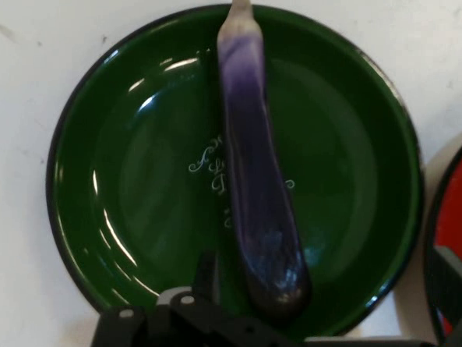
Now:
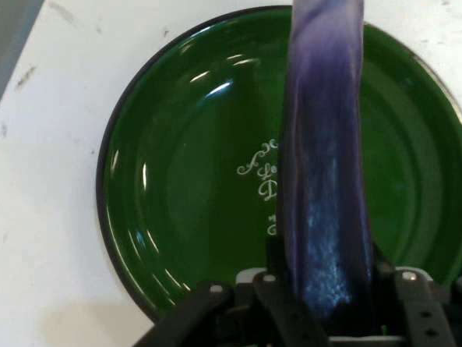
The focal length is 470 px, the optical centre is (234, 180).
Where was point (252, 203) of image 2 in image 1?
[208, 198]
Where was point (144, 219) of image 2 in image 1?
[98, 223]
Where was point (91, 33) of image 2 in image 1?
[32, 48]
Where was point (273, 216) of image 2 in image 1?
[228, 209]
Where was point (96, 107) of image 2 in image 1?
[43, 121]
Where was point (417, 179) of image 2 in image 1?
[362, 158]
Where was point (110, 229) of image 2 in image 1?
[63, 238]
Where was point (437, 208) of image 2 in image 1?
[383, 184]
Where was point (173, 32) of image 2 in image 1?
[111, 38]
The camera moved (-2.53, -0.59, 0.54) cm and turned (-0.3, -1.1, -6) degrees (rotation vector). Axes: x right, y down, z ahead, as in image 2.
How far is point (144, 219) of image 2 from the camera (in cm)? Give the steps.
In image 1: (98, 223)
Lens distortion: small
Corrected for the turn = (98, 223) rotated by (0.3, 1.1, 6) degrees = (104, 206)
Shift in x = 104 − 144 = -40 px
Pixels from centre = 104 − 234 = -130 px
Depth = (focal length × move right − pixels from centre × move ahead) ÷ shift = (470 × (-2.53) − (-130) × 0.54) ÷ (-40) = (-1189.1 − (-70.2)) ÷ (-40) = -1118.9 ÷ (-40) = 28.0 cm
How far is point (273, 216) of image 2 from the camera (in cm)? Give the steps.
In image 1: (228, 209)
Lens distortion: small
Corrected for the turn = (228, 209) rotated by (0.3, 1.1, 6) degrees = (234, 206)
Shift in x = 234 − 273 = -39 px
Pixels from centre = 234 − 234 = 0 px
Depth = (focal length × move right − pixels from centre × move ahead) ÷ shift = (470 × (-2.53) − 0 × 0.54) ÷ (-39) = (-1189.1 − 0) ÷ (-39) = -1189.1 ÷ (-39) = 30.5 cm
